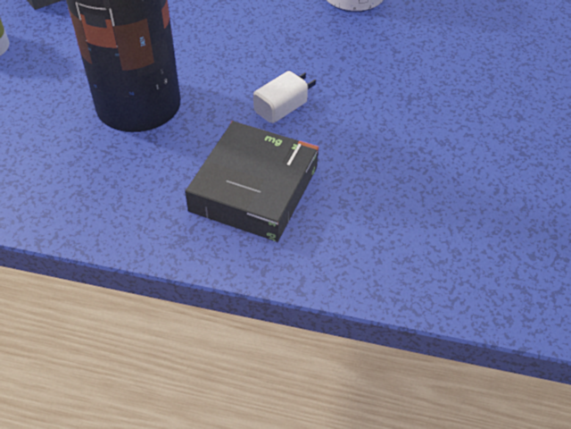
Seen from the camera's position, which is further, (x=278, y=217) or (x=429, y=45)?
(x=429, y=45)

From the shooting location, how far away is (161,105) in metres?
0.572

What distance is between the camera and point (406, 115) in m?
0.602

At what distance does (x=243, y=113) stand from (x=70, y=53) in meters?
0.188

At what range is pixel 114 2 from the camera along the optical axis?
484 mm

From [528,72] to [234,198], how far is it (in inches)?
12.91

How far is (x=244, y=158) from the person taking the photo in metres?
0.529

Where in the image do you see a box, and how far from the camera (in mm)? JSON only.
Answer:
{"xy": [252, 180], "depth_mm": 514}

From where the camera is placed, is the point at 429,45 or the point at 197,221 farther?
the point at 429,45

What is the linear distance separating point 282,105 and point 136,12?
14.7cm

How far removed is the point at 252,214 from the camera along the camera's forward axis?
0.496 meters

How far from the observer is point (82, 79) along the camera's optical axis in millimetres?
625

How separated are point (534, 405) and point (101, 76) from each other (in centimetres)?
102.4

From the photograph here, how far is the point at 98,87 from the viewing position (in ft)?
1.812

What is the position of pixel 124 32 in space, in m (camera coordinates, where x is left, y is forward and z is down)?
(0.120, 0.505, -0.136)

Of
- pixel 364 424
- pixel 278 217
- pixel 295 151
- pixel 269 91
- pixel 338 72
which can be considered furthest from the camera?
pixel 364 424

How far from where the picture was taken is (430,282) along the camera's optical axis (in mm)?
490

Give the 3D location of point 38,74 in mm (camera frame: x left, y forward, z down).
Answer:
(230, 629, -130)
